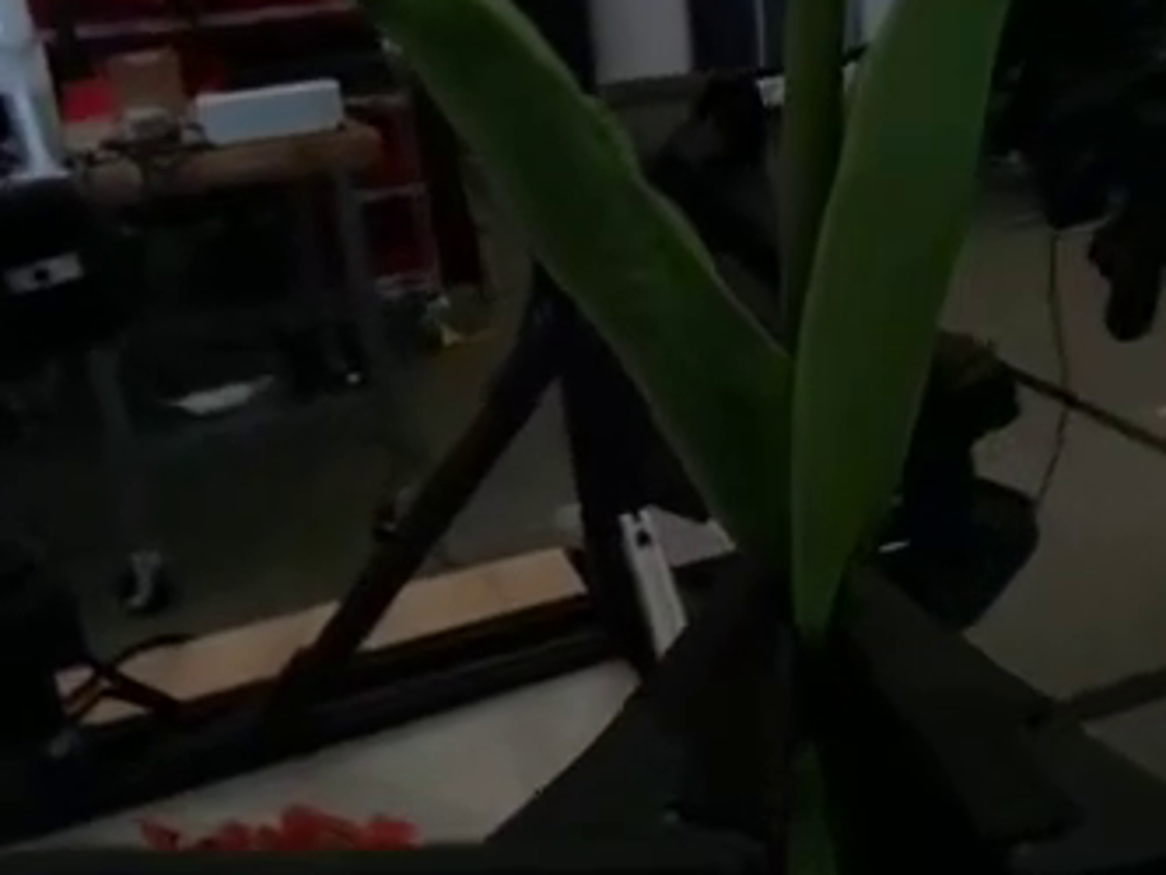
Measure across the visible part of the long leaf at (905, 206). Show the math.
Physical size ≈ 1.2 cm
Endpoints: (835, 190), (964, 220)
Apparent size = √((964 - 835)² + (220 - 190)²) = 132 px
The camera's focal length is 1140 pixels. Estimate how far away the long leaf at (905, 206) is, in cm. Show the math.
Distance = focal length × physical size / apparent size = 1140 × 1.2 / 132 = 10.4 cm
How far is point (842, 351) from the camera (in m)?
0.100
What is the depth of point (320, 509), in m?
2.989
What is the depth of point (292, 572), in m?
2.660
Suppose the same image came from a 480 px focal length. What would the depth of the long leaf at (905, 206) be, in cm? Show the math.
Distance = focal length × physical size / apparent size = 480 × 1.2 / 132 = 4.4 cm
